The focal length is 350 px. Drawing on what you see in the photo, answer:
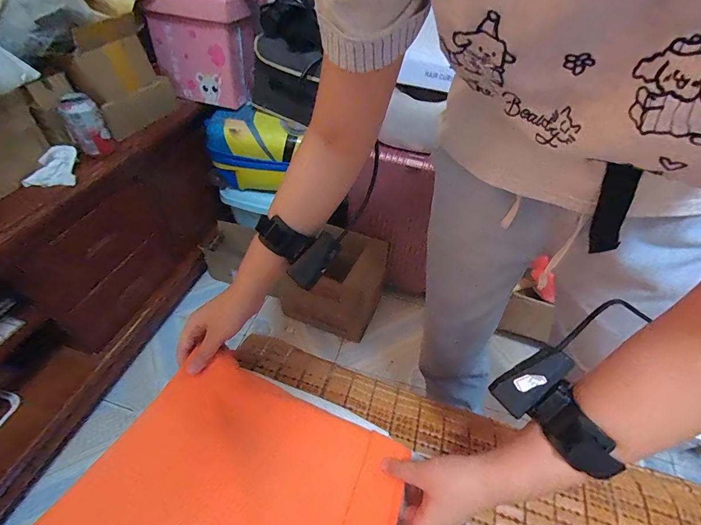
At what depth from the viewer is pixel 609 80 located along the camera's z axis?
22.6 centimetres

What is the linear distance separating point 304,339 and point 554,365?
87.0cm

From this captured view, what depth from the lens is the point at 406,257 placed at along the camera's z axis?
43.19 inches

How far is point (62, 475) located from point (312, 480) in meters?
0.849

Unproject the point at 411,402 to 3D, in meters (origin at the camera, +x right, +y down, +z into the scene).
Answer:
(0.083, 0.190, 0.472)

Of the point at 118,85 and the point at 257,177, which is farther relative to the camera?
the point at 257,177

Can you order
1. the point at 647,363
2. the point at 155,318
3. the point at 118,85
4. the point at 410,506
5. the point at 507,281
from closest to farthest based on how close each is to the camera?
the point at 647,363, the point at 410,506, the point at 507,281, the point at 118,85, the point at 155,318

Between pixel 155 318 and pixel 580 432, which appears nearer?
pixel 580 432

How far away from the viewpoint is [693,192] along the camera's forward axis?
33.0cm

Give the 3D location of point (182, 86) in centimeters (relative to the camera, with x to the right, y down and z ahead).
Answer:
(-44.8, -47.0, 92.9)

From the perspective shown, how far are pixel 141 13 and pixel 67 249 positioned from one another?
1.791 ft

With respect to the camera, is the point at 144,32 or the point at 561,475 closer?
the point at 561,475

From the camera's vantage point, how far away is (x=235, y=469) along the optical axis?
371mm

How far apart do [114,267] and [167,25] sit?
60.1 centimetres

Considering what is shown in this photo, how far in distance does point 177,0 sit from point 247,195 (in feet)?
1.661

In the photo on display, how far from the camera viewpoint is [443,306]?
2.027ft

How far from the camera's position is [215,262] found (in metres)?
1.231

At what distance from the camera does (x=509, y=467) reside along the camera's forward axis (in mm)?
291

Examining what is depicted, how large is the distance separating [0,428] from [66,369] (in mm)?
158

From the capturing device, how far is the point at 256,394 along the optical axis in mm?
415

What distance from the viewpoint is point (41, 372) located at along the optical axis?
838mm

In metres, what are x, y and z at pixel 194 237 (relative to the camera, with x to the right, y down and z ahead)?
(-0.513, -0.082, 1.139)

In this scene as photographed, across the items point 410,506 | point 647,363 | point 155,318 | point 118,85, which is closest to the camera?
point 647,363
